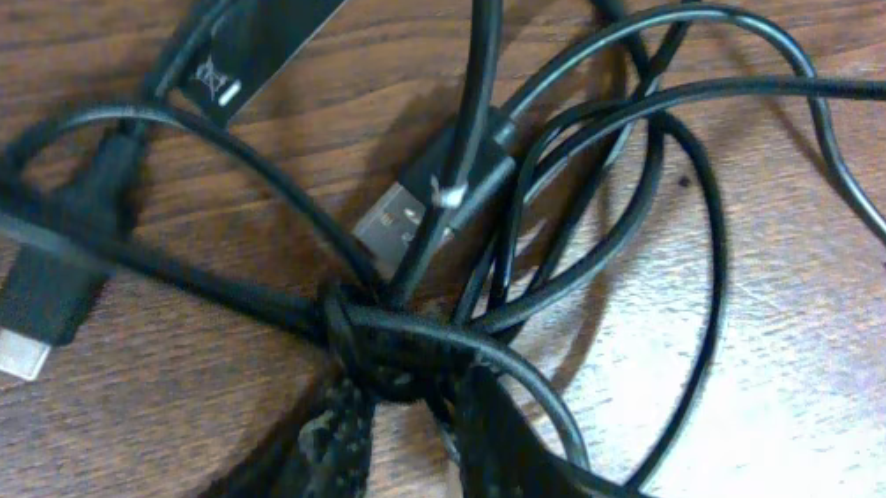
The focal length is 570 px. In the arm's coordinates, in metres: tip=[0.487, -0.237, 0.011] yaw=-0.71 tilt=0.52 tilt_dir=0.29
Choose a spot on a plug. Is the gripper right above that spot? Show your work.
Plug: at (51, 287)
Spot straight below the gripper: (416, 388)
Offset right in the image ≈ -0.058 m
Offset up in the image ≈ 0.017 m
Image right, in the arm's axes = (cos(yaw), sin(yaw)) = (cos(-0.71), sin(-0.71)) = (0.758, -0.652)
Image up, in the arm's axes = (-sin(yaw), cos(yaw)) = (0.652, 0.758)
Move = offset right · image right + offset up · image up = -0.058 · (0.758, -0.652) + 0.017 · (0.652, 0.758) = (-0.033, 0.051) m
Goal = tip + move = (0.487, -0.237) + (-0.033, 0.051) = (0.454, -0.186) m
Length of the move = √((-0.033)² + 0.051²) = 0.061 m
Lined up (within 0.02 m)? 0.061 ≥ 0.02, so no
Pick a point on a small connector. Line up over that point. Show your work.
Small connector: at (384, 229)
Spot straight below the gripper: (416, 388)
Offset right in the image ≈ -0.004 m
Offset up in the image ≈ 0.026 m
Image right, in the arm's axes = (cos(yaw), sin(yaw)) = (cos(-0.71), sin(-0.71)) = (0.758, -0.652)
Image up, in the arm's axes = (-sin(yaw), cos(yaw)) = (0.652, 0.758)
Move = offset right · image right + offset up · image up = -0.004 · (0.758, -0.652) + 0.026 · (0.652, 0.758) = (0.014, 0.022) m
Goal = tip + move = (0.487, -0.237) + (0.014, 0.022) = (0.501, -0.215) m
Length of the move = √(0.014² + 0.022²) = 0.026 m
Lined up to begin with (within 0.02 m)? 0.026 ≥ 0.02, so no
